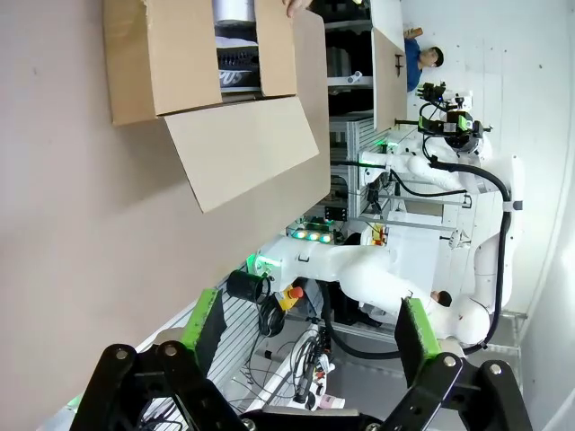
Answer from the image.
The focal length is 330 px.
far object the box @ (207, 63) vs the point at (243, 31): the point at (243, 31)
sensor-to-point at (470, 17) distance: 2.36m
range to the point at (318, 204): 2.18m
